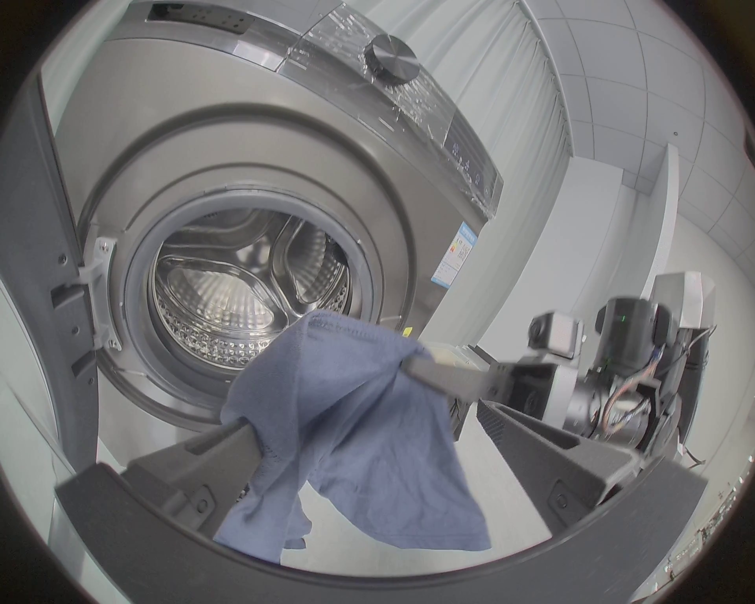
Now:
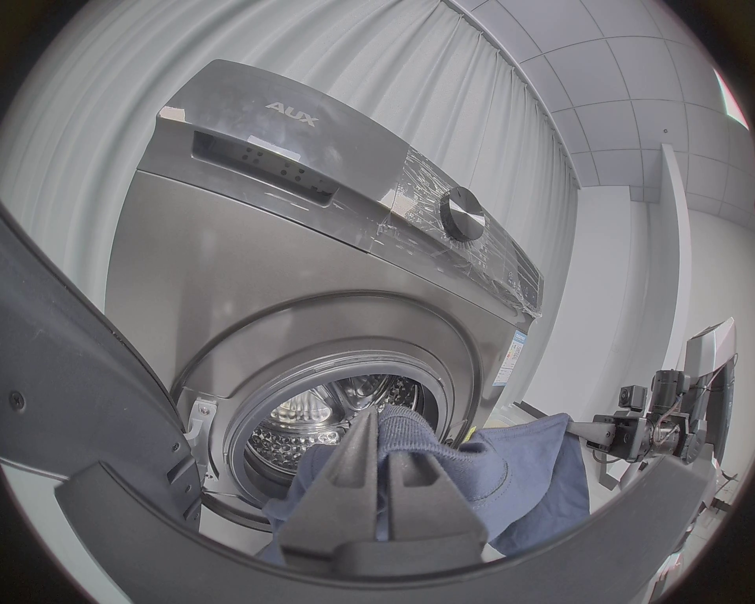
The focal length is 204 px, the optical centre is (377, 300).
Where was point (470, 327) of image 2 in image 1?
[400, 187]
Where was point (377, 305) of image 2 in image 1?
[281, 129]
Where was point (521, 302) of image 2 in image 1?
[468, 186]
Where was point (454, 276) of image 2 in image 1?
[377, 117]
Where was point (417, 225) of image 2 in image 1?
[331, 53]
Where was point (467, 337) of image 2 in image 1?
[395, 199]
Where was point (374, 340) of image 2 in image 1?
[276, 171]
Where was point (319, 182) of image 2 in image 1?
[238, 19]
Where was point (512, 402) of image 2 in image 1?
[467, 343]
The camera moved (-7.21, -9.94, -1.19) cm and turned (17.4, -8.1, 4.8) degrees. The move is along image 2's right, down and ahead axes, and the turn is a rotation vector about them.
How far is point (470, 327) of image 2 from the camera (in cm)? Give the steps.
Same point in image 1: (400, 187)
Lens distortion: too large to triangulate
Depth ≈ 25.2 cm
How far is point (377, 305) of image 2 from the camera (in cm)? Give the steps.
Same point in image 1: (281, 129)
Lens distortion: too large to triangulate
Depth ≈ 19.6 cm
